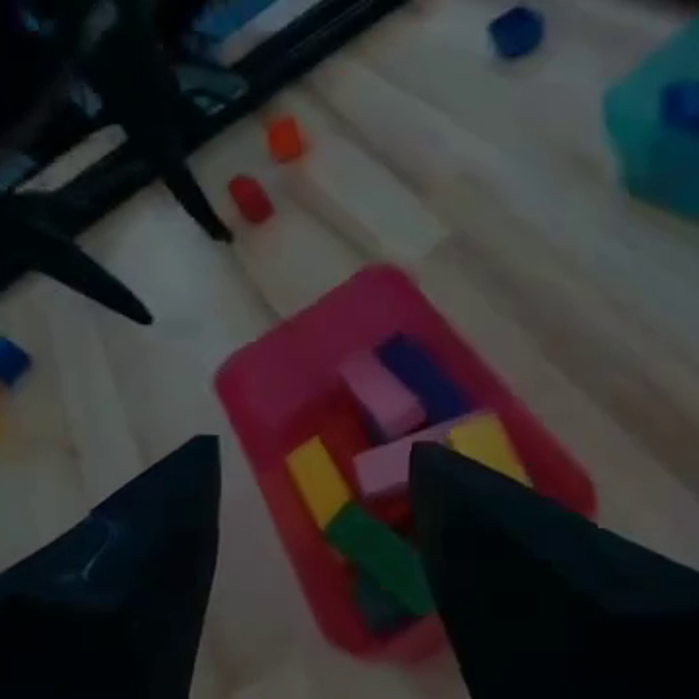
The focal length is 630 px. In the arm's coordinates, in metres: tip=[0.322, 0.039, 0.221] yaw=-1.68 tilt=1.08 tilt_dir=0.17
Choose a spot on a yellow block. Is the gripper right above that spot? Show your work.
Yellow block: pixel (315, 472)
Spot straight below the gripper: (533, 686)
Offset right in the picture ≈ -0.089 m
Offset up in the picture ≈ 0.115 m
Picture right, in the arm's axes = (cos(yaw), sin(yaw)) = (cos(-1.68), sin(-1.68)) = (-0.109, -0.994)
Picture up, in the arm's axes = (-sin(yaw), cos(yaw)) = (0.994, -0.109)
Move = offset right × picture right + offset up × picture up = -0.089 × (-0.109, -0.994) + 0.115 × (0.994, -0.109) = (0.124, 0.076) m
Target = tip + move = (0.322, 0.039) + (0.124, 0.076) = (0.446, 0.115) m
Length of the move = √(0.124² + 0.076²) = 0.145 m
Lined up (within 0.02 m)? 0.145 ≥ 0.02, so no
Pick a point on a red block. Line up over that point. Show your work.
Red block: pixel (253, 204)
Spot straight below the gripper: (533, 686)
Offset right in the picture ≈ -0.131 m
Offset up in the picture ≈ 0.372 m
Picture right, in the arm's axes = (cos(yaw), sin(yaw)) = (cos(-1.68), sin(-1.68)) = (-0.109, -0.994)
Picture up, in the arm's axes = (-sin(yaw), cos(yaw)) = (0.994, -0.109)
Move = offset right × picture right + offset up × picture up = -0.131 × (-0.109, -0.994) + 0.372 × (0.994, -0.109) = (0.384, 0.090) m
Target = tip + move = (0.322, 0.039) + (0.384, 0.090) = (0.706, 0.129) m
Length of the move = √(0.384² + 0.090²) = 0.394 m
Lined up before moving (within 0.02 m)? 0.394 ≥ 0.02, so no
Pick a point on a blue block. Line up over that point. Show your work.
Blue block: pixel (404, 358)
Spot straight below the gripper: (533, 686)
Offset right in the picture ≈ -0.027 m
Offset up in the picture ≈ 0.175 m
Picture right, in the arm's axes = (cos(yaw), sin(yaw)) = (cos(-1.68), sin(-1.68)) = (-0.109, -0.994)
Picture up, in the arm's axes = (-sin(yaw), cos(yaw)) = (0.994, -0.109)
Move = offset right × picture right + offset up × picture up = -0.027 × (-0.109, -0.994) + 0.175 × (0.994, -0.109) = (0.177, 0.008) m
Target = tip + move = (0.322, 0.039) + (0.177, 0.008) = (0.499, 0.047) m
Length of the move = √(0.177² + 0.008²) = 0.177 m
Lined up before moving (within 0.02 m)? 0.177 ≥ 0.02, so no
